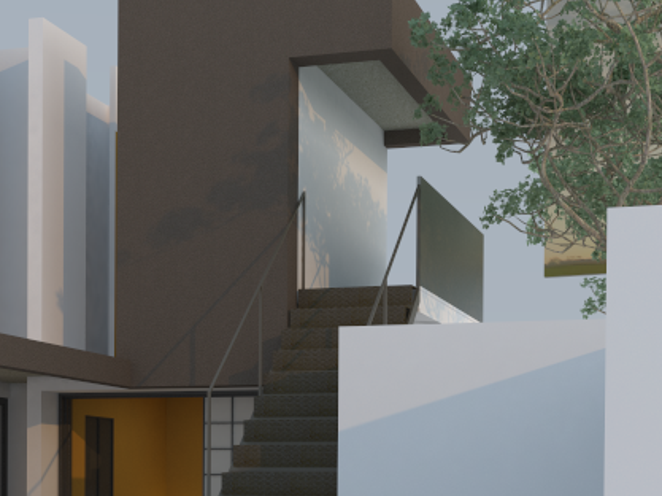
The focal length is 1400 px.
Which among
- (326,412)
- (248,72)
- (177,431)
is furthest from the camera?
(177,431)

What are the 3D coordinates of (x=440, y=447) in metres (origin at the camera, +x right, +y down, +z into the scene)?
(0.82, 1.47, 10.40)

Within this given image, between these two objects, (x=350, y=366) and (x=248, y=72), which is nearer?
(x=350, y=366)

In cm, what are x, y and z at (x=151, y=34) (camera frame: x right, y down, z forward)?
(-172, -201, 1405)

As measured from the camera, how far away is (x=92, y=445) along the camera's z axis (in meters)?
15.2

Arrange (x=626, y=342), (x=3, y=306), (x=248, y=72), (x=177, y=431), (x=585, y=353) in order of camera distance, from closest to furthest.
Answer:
(x=626, y=342), (x=585, y=353), (x=248, y=72), (x=3, y=306), (x=177, y=431)

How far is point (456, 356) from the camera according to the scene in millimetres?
10483

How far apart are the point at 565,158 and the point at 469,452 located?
28.6 ft

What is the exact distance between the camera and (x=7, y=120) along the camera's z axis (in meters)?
15.7

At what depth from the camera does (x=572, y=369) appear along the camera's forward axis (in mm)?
10212

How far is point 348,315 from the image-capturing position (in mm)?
13031

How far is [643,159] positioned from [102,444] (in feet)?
23.2

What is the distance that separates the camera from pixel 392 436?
34.5ft

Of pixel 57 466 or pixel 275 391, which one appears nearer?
pixel 275 391

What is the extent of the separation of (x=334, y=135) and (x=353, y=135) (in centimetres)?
73

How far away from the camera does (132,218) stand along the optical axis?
1381 cm

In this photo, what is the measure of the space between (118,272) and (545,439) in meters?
5.23

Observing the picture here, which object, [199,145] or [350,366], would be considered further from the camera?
[199,145]

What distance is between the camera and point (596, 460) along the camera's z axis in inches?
396

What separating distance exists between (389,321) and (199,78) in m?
3.01

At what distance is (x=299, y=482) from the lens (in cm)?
1111

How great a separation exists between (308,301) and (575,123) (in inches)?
119

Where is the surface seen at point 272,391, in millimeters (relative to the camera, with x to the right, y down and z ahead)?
(-517, 1253, 12356)
